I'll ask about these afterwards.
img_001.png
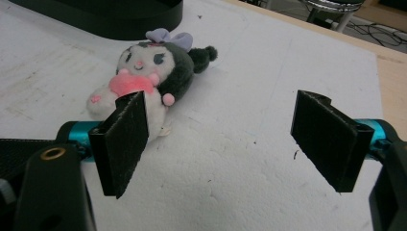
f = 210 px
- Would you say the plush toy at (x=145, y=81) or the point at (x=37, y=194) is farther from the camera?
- The plush toy at (x=145, y=81)
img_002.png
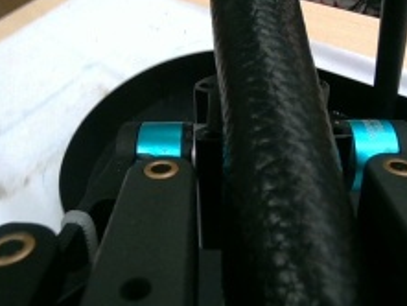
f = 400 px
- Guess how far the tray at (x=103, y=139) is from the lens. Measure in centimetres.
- About 26.0 cm
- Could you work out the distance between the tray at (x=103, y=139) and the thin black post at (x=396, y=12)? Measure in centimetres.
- About 18.3 cm
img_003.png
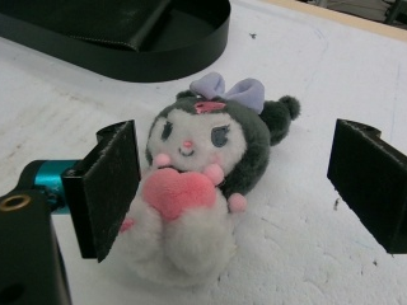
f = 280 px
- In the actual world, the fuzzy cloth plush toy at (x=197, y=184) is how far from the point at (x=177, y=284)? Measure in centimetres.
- About 4.4 cm
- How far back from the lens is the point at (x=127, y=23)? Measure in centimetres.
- About 26.1 cm
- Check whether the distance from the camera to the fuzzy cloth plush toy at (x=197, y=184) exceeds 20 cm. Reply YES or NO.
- NO
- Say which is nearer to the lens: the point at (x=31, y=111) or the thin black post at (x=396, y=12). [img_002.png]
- The thin black post at (x=396, y=12)
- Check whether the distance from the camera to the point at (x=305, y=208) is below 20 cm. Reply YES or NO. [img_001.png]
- YES
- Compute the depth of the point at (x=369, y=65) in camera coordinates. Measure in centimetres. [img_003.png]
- About 26.0 cm
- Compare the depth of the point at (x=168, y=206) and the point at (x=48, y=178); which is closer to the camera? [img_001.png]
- The point at (x=48, y=178)
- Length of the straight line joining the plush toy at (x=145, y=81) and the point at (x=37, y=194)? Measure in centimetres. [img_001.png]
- About 11.3 cm
